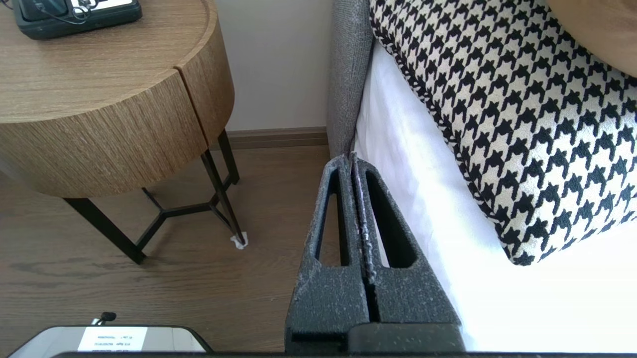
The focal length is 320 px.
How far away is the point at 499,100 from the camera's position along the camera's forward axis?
269mm

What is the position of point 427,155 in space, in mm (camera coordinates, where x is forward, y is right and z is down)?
(331, 112, -25)

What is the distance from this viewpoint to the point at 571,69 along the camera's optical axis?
0.842 ft

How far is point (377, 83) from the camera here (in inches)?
19.45

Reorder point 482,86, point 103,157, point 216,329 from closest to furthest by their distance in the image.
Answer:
1. point 482,86
2. point 103,157
3. point 216,329

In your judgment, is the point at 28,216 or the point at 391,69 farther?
the point at 28,216

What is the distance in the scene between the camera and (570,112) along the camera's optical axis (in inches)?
9.70

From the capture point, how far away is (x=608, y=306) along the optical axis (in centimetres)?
27.9

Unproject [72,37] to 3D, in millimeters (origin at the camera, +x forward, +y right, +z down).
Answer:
(461, -357, -207)

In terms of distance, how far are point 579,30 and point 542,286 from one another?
20.9cm

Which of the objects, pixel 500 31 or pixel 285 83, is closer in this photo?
pixel 500 31

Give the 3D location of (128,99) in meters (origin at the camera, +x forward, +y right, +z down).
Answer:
(0.401, -0.239, -0.101)

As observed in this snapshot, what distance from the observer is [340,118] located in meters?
0.738

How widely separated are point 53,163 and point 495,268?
21.71 inches

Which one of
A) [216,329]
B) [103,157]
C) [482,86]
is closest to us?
[482,86]

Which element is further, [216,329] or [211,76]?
[216,329]

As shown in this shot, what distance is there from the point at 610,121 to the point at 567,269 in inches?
5.22

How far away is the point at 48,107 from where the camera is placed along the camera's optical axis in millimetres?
379

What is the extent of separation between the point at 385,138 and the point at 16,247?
3.836 ft

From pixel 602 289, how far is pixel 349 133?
1.828 feet

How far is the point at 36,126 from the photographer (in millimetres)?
376

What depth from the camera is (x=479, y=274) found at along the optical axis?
280 mm

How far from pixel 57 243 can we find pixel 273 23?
92.6 cm
